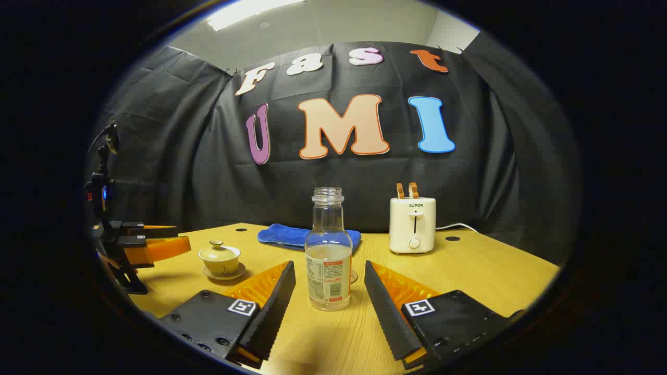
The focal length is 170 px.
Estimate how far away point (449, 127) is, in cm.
51.3
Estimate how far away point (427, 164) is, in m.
0.560
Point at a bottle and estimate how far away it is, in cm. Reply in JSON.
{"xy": [328, 255], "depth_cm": 17.5}
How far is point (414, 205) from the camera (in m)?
0.376
